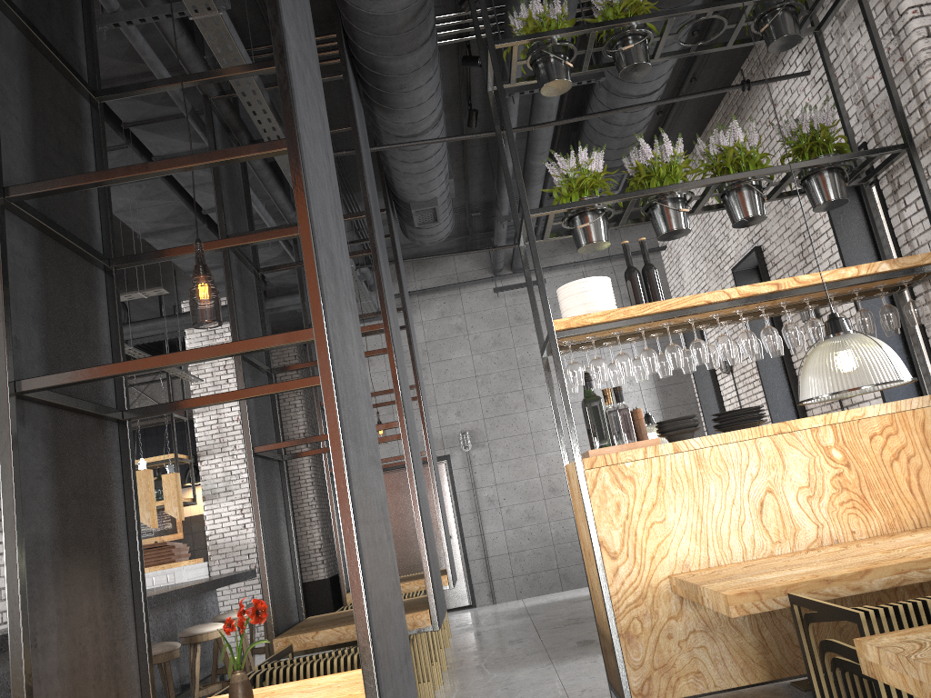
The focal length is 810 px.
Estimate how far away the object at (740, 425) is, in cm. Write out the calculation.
Endpoints: (713, 428), (765, 423)
Real span ≈ 30.2 cm
Apparent span = √((765 - 713)² + (428 - 423)²) = 52 px
Distance from the camera = focal length × real span / apparent span = 810 × 30.2 / 52 = 470.4 cm
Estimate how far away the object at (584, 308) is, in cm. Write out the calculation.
Endpoints: (560, 310), (616, 305)
Real span ≈ 33.9 cm
Apparent span = √((616 - 560)² + (310 - 305)²) = 56 px
Distance from the camera = focal length × real span / apparent span = 810 × 33.9 / 56 = 490.3 cm
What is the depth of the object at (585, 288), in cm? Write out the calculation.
Endpoints: (556, 290), (613, 290)
Real span ≈ 34.3 cm
Apparent span = 613 - 556 = 57 px
Distance from the camera = focal length × real span / apparent span = 810 × 34.3 / 57 = 487.4 cm
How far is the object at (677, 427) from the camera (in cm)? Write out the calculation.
Endpoints: (656, 429), (700, 423)
Real span ≈ 25.8 cm
Apparent span = √((700 - 656)² + (429 - 423)²) = 44 px
Distance from the camera = focal length × real span / apparent span = 810 × 25.8 / 44 = 475.0 cm
